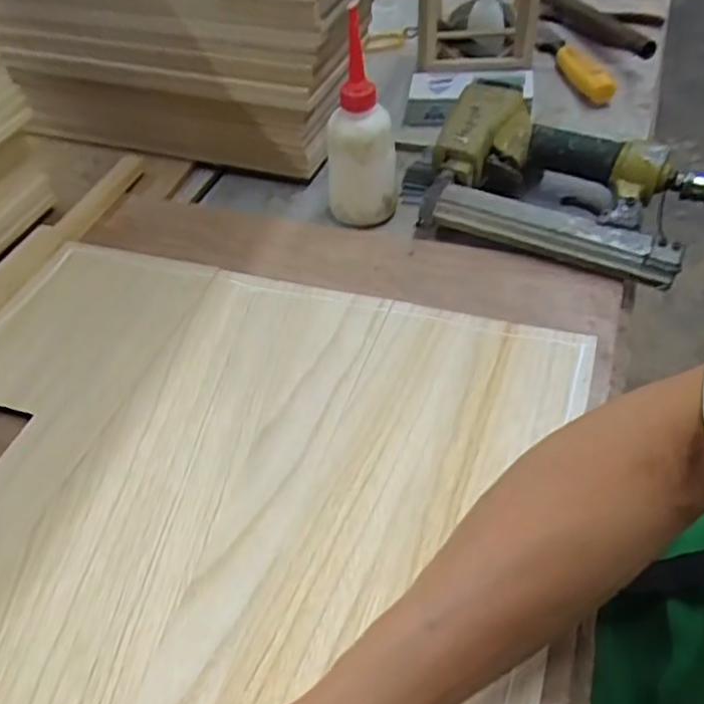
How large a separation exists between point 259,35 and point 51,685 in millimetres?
542

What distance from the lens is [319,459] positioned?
435 mm

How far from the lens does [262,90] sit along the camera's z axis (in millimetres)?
636

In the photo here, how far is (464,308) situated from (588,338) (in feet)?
0.308

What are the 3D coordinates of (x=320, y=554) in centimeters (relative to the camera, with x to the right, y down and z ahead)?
(-1.8, 11.8, 38.3)

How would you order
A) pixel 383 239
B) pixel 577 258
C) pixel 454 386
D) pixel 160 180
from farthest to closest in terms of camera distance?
1. pixel 160 180
2. pixel 383 239
3. pixel 577 258
4. pixel 454 386

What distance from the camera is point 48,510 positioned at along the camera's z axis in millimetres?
408

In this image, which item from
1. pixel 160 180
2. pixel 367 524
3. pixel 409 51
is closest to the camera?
pixel 367 524

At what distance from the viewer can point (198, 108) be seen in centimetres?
67.8

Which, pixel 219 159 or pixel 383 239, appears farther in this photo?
pixel 219 159

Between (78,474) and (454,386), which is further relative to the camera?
(454,386)

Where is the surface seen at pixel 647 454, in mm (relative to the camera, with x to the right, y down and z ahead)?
(128, 45, 296)

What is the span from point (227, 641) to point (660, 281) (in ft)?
1.359

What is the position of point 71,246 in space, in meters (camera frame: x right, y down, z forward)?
(-0.247, -0.092, 0.594)

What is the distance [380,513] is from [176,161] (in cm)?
50.3

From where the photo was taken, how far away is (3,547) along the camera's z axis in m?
0.389

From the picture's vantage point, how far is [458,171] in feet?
2.004

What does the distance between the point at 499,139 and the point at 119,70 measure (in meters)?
0.375

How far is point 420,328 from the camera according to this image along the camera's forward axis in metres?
0.510

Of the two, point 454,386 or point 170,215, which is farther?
point 170,215

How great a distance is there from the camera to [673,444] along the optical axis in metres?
0.295

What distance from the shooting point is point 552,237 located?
568 millimetres

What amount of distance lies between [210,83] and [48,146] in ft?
0.717
